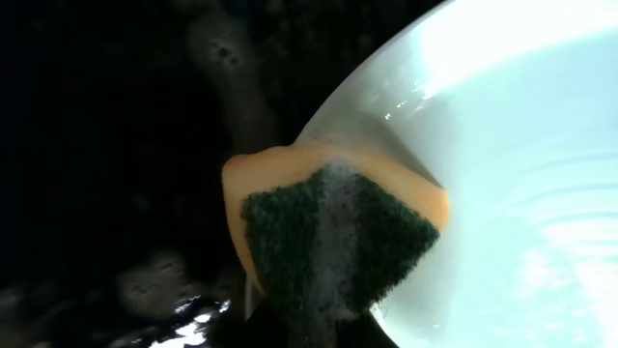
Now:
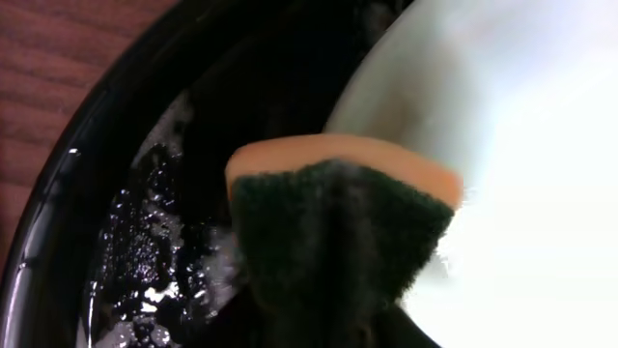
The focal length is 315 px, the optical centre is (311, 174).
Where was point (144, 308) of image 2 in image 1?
out of view
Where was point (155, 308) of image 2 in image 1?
out of view
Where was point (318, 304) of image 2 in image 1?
moved
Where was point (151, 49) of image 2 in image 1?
moved
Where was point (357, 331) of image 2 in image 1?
on the gripper
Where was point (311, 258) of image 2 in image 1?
moved
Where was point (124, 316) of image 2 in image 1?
out of view
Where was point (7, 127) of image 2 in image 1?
out of view
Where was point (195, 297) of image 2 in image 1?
out of view
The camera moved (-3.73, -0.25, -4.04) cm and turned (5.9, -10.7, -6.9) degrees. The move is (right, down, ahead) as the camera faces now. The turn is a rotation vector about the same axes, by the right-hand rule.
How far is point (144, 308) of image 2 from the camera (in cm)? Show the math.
In image 1: out of view, so can't triangulate
Estimated depth ≈ 11.6 cm
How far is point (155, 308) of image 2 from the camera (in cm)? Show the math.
In image 1: out of view, so can't triangulate
Estimated depth ≈ 11.7 cm
